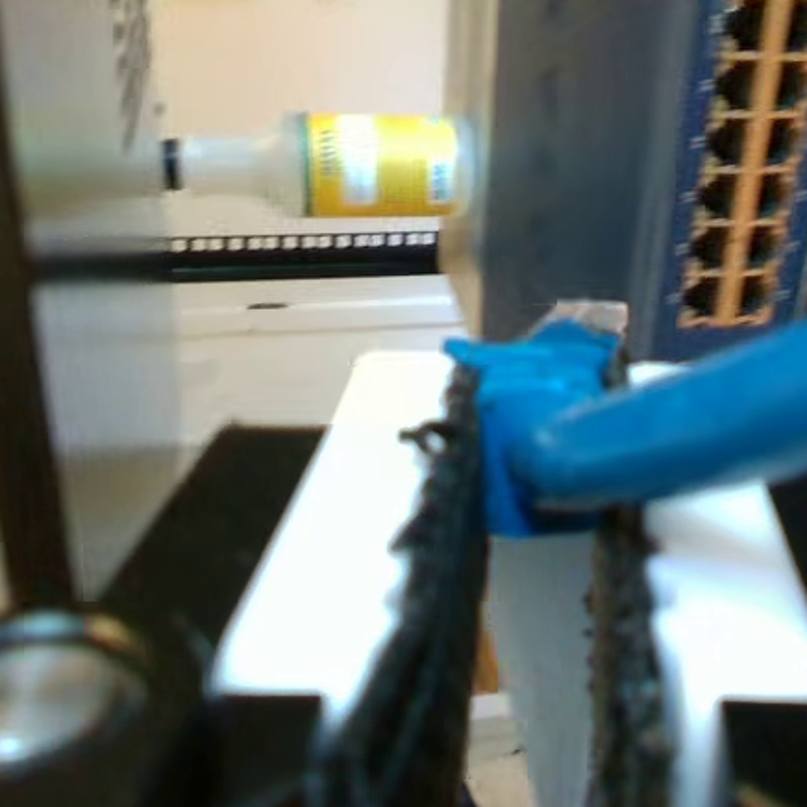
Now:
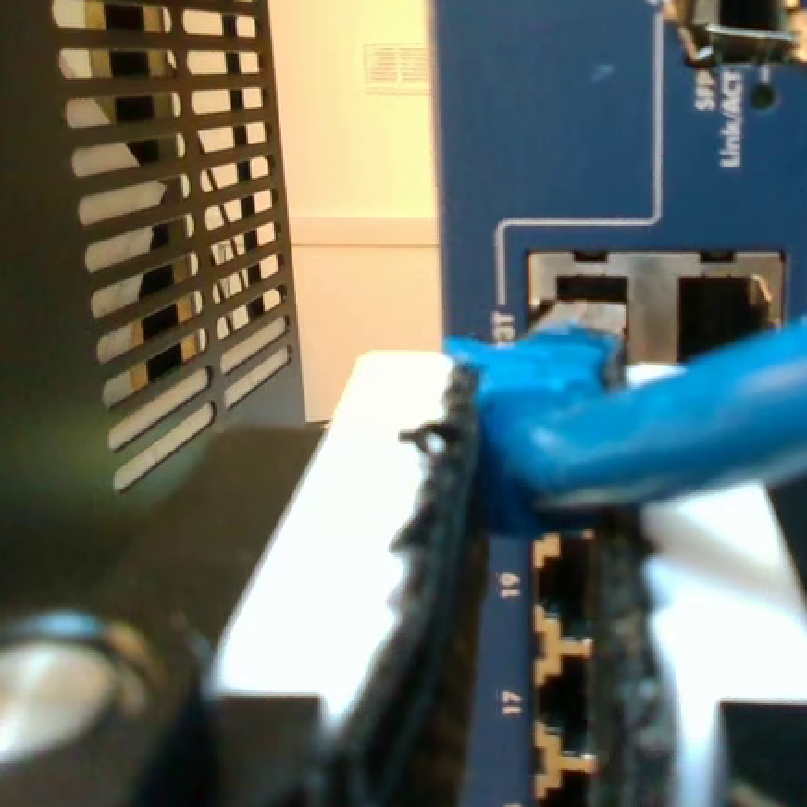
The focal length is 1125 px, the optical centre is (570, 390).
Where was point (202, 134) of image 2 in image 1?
out of view
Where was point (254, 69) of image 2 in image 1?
out of view
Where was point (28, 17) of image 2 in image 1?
out of view
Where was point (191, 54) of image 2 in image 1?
out of view
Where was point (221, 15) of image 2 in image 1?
out of view
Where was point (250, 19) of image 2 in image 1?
out of view
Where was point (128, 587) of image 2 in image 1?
on the gripper
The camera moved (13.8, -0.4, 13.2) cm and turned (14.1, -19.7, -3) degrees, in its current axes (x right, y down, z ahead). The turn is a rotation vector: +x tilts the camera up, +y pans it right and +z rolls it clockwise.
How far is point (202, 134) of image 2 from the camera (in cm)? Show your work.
Same point in image 1: out of view, so can't triangulate
Depth by eye ≈ 41.9 cm
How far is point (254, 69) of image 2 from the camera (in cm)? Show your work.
Same point in image 1: out of view, so can't triangulate
Depth by eye ≈ 47.7 cm
